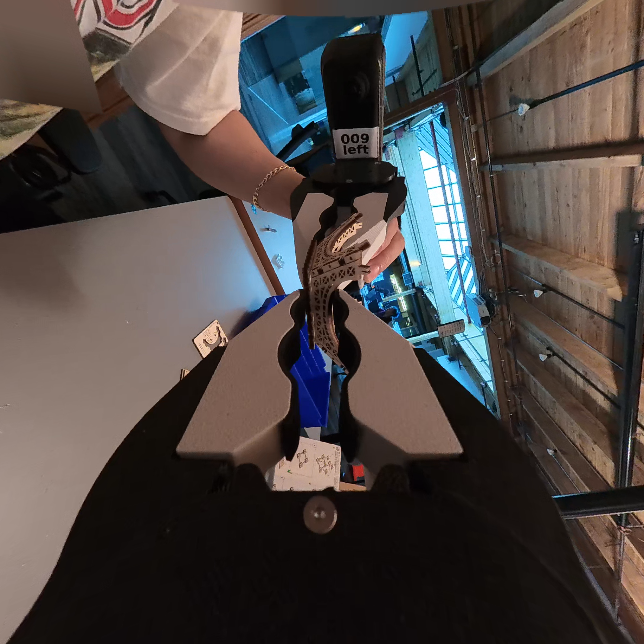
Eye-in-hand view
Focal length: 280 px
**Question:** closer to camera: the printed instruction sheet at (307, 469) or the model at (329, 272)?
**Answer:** the model

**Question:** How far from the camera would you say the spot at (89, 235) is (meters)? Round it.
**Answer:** 0.4m

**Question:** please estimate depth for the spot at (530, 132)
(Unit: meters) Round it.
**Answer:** 3.7m

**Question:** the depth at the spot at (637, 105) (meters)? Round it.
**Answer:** 2.3m

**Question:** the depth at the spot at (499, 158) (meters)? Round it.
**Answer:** 4.5m

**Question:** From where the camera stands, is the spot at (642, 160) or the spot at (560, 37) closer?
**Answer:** the spot at (642, 160)

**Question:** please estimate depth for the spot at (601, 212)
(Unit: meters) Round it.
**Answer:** 3.0m

